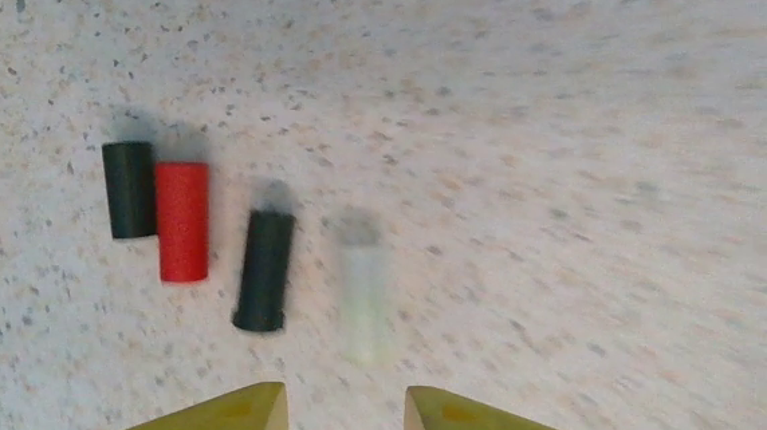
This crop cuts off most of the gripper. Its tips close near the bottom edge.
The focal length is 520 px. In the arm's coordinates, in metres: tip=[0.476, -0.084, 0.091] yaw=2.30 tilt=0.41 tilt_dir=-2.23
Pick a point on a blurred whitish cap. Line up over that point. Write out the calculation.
Blurred whitish cap: pixel (362, 303)
Where the gripper would land: (365, 309)
Gap right in the image ≈ -0.001 m
Gap up in the image ≈ 0.002 m
Image right, in the arm's axes = (cos(yaw), sin(yaw)) = (cos(2.30), sin(2.30)) = (-0.666, 0.746)
Image up, in the arm's axes = (-sin(yaw), cos(yaw)) = (-0.746, -0.666)
Move = gap right × image right + gap up × image up = -0.001 × (-0.666, 0.746) + 0.002 × (-0.746, -0.666) = (-0.001, -0.002) m
Target = tip + move = (0.476, -0.084) + (-0.001, -0.002) = (0.475, -0.086) m
Length of the move = √((-0.001)² + (-0.002)²) = 0.002 m
Lined up before the move (within 0.02 m)? 0.002 < 0.02, so yes
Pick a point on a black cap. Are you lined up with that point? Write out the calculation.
Black cap: pixel (126, 190)
Where the gripper would land: (365, 309)
Gap right in the image ≈ -0.074 m
Gap up in the image ≈ 0.038 m
Image right, in the arm's axes = (cos(yaw), sin(yaw)) = (cos(2.30), sin(2.30)) = (-0.666, 0.746)
Image up, in the arm's axes = (-sin(yaw), cos(yaw)) = (-0.746, -0.666)
Move = gap right × image right + gap up × image up = -0.074 × (-0.666, 0.746) + 0.038 × (-0.746, -0.666) = (0.021, -0.081) m
Target = tip + move = (0.476, -0.084) + (0.021, -0.081) = (0.497, -0.165) m
Length of the move = √(0.021² + (-0.081)²) = 0.084 m
Lined up (within 0.02 m)? 0.084 ≥ 0.02, so no
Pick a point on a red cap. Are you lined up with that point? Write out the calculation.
Red cap: pixel (183, 221)
Where the gripper would land: (365, 309)
Gap right in the image ≈ -0.055 m
Gap up in the image ≈ 0.029 m
Image right, in the arm's axes = (cos(yaw), sin(yaw)) = (cos(2.30), sin(2.30)) = (-0.666, 0.746)
Image up, in the arm's axes = (-sin(yaw), cos(yaw)) = (-0.746, -0.666)
Move = gap right × image right + gap up × image up = -0.055 × (-0.666, 0.746) + 0.029 × (-0.746, -0.666) = (0.015, -0.060) m
Target = tip + move = (0.476, -0.084) + (0.015, -0.060) = (0.491, -0.144) m
Length of the move = √(0.015² + (-0.060)²) = 0.062 m
Lined up (within 0.02 m)? 0.062 ≥ 0.02, so no
